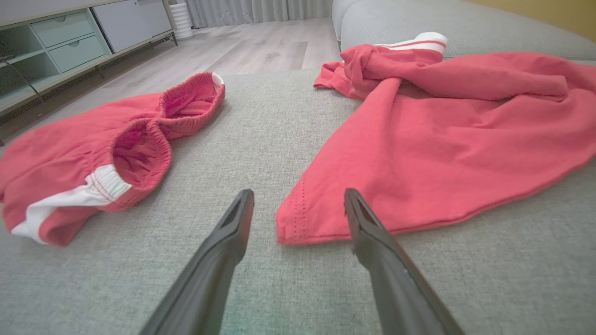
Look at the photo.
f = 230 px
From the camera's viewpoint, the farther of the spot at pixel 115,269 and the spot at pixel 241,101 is the spot at pixel 241,101.
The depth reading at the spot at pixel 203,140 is twenty-one centimetres.
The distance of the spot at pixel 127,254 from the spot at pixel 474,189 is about twenty-one centimetres.
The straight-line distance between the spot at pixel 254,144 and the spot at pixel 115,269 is thirteen centimetres.
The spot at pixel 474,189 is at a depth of thirteen centimetres.
